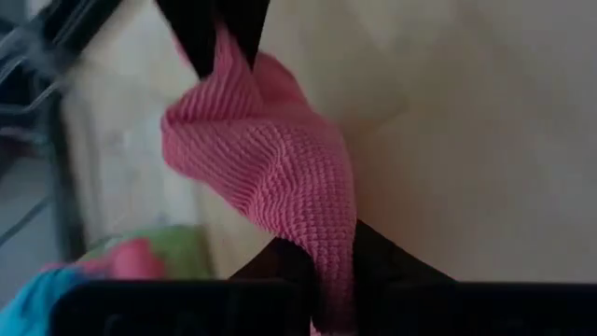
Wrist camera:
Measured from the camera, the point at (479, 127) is 148mm away.
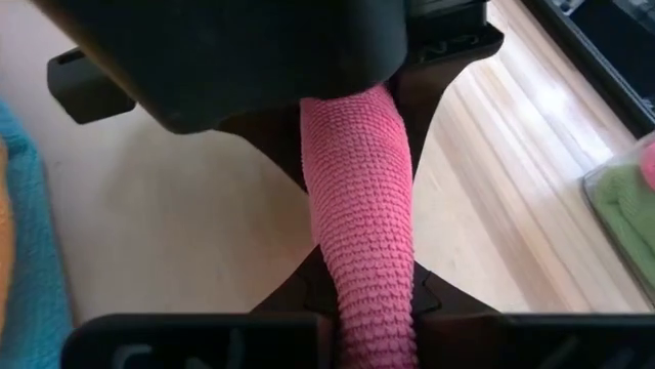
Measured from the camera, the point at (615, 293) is 224mm away.
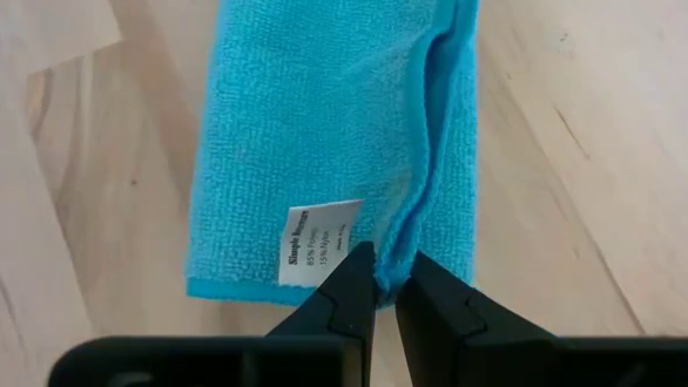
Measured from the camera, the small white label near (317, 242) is 128mm away.
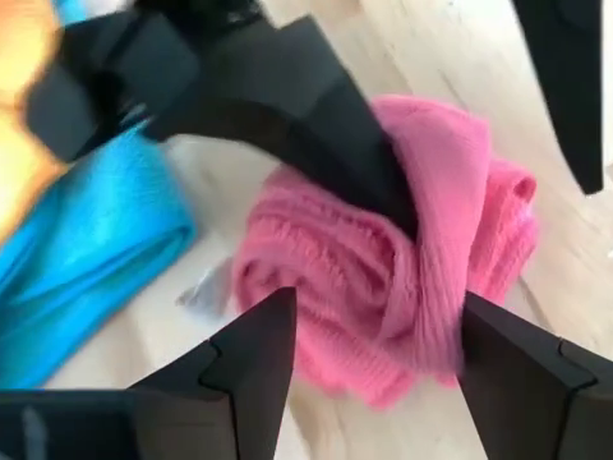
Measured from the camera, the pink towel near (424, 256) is 100mm away.
